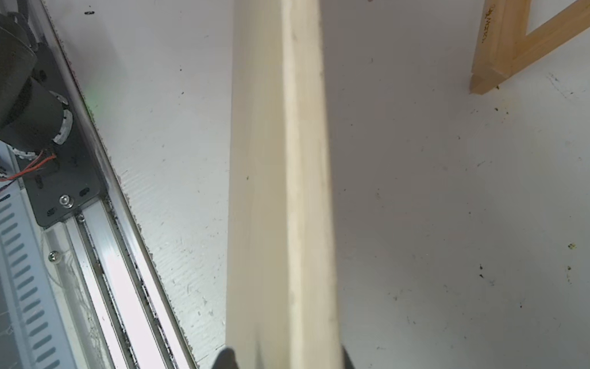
the surface at (535, 116) depth: 0.397 m
the surface at (473, 267) depth: 0.358 m
the surface at (7, 207) depth: 0.353 m
the surface at (30, 318) depth: 0.329 m
